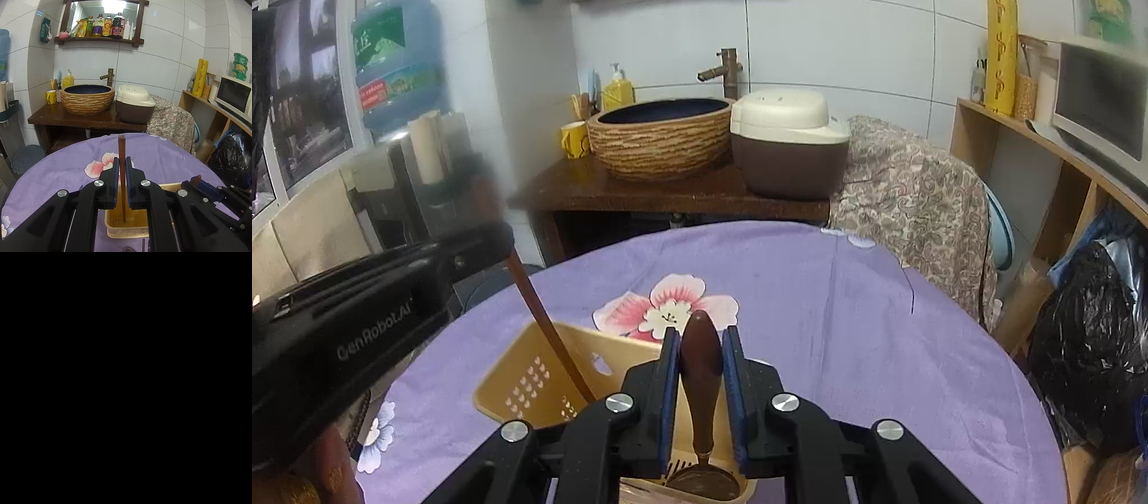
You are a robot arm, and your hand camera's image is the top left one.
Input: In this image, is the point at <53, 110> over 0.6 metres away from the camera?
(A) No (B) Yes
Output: B
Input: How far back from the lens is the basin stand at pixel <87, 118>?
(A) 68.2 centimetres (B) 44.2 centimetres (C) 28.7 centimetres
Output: A
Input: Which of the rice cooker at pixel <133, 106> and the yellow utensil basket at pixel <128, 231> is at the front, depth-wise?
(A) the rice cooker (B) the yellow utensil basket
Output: B
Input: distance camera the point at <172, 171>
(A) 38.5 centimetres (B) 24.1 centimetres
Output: A
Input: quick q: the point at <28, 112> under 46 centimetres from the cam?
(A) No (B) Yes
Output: A
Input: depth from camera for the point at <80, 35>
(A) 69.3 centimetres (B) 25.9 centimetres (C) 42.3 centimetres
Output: A
